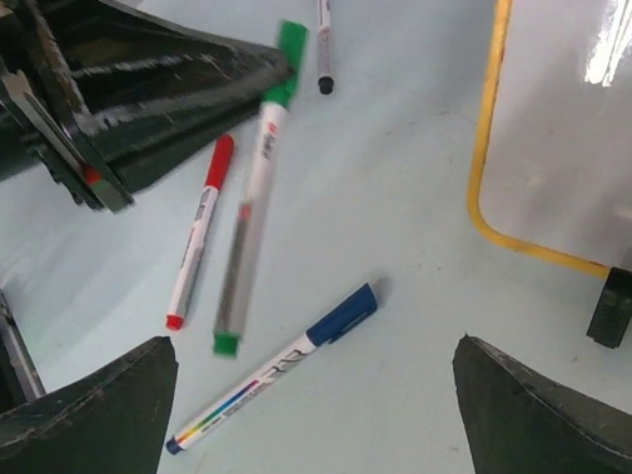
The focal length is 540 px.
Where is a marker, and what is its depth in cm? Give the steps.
Position in the image: (358, 307)
Endpoints: (170, 452), (373, 295)
Size in pixels = √((373 - 170)² + (452 - 295)²) = 257 px
Actual size ≈ 14.1 cm
Depth = focal length · actual size / size in pixels = 540 · 14.1 / 257 = 29.6 cm
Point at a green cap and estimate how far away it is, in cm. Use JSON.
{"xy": [292, 35], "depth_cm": 21.7}
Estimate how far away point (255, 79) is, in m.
0.207
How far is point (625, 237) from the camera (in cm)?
21.2
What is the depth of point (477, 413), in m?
0.126
